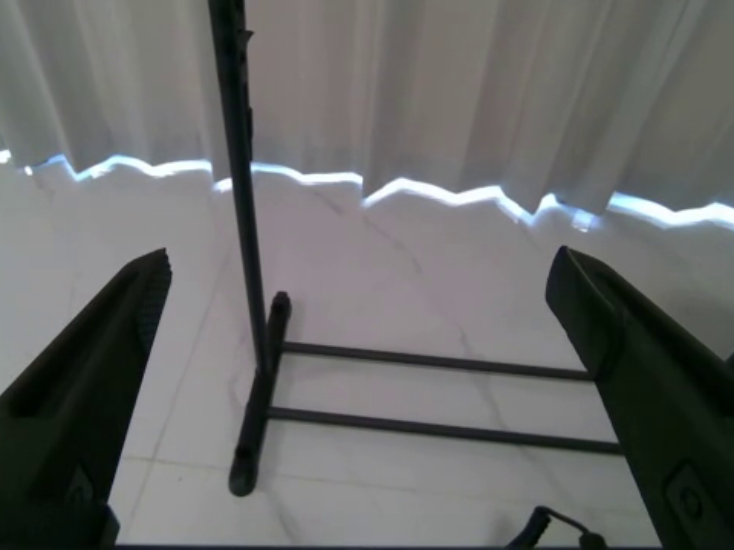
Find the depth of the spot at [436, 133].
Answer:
Roughly 1264 mm.
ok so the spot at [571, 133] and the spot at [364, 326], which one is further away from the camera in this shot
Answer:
Looks like the spot at [571, 133].
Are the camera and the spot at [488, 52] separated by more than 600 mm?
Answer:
Yes.
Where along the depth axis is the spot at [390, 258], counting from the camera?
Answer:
Around 1170 mm.
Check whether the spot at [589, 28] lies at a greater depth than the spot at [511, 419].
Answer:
Yes.
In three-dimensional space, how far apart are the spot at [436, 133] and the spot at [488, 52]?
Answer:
222 mm
